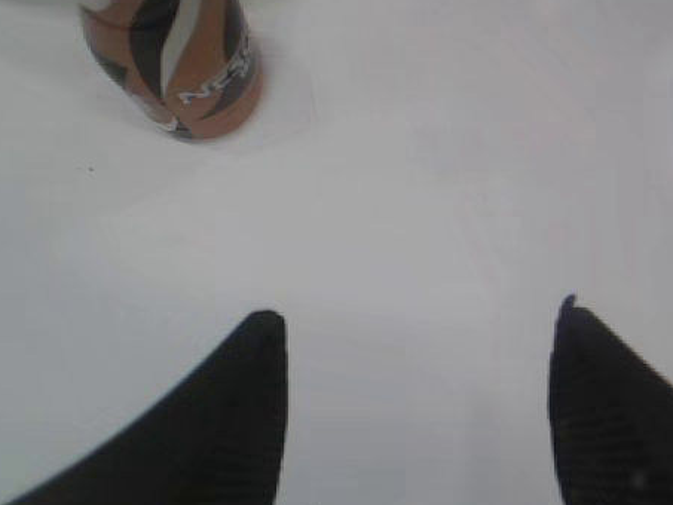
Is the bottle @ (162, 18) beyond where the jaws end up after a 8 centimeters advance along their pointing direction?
yes
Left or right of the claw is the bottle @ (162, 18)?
left
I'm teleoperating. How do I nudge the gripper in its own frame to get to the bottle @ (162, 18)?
left 8.2 centimeters; up 3.3 centimeters; forward 13.8 centimeters
